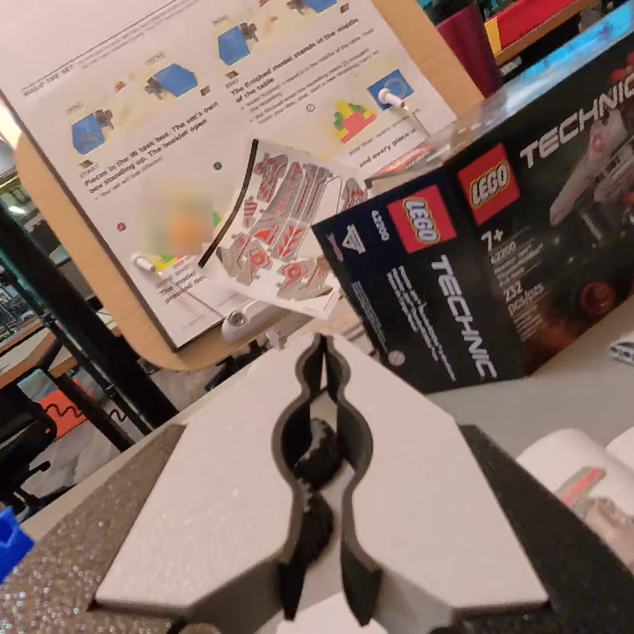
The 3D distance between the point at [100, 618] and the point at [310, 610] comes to 19.5 cm.
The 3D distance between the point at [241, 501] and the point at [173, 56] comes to 41.3 cm.
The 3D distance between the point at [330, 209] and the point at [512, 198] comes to 14.1 cm.
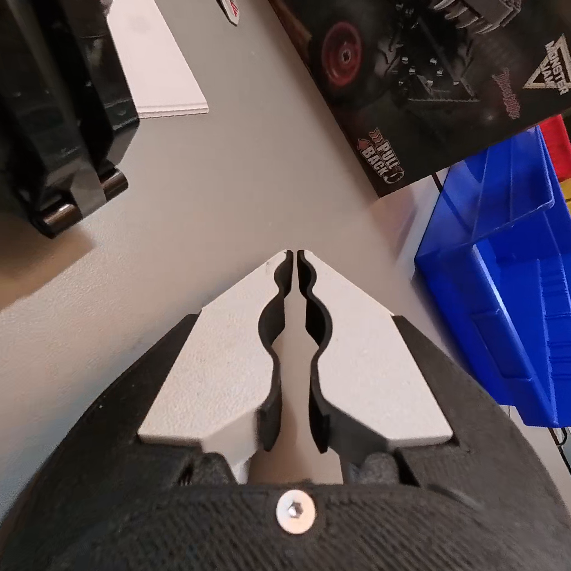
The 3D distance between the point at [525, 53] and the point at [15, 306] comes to 25.6 cm.
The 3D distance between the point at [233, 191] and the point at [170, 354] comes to 9.5 cm.
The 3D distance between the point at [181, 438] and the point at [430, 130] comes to 23.5 cm.
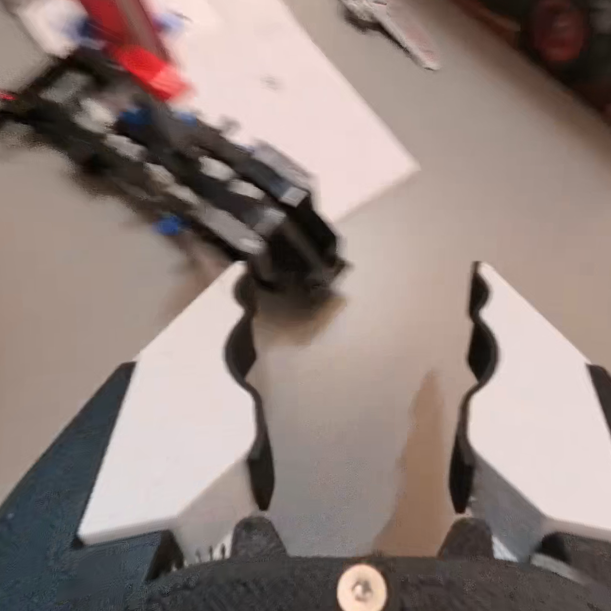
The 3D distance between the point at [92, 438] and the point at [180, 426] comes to 1.4 cm.
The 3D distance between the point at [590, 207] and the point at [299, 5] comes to 21.5 cm.
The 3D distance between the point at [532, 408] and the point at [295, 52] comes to 24.8 cm.
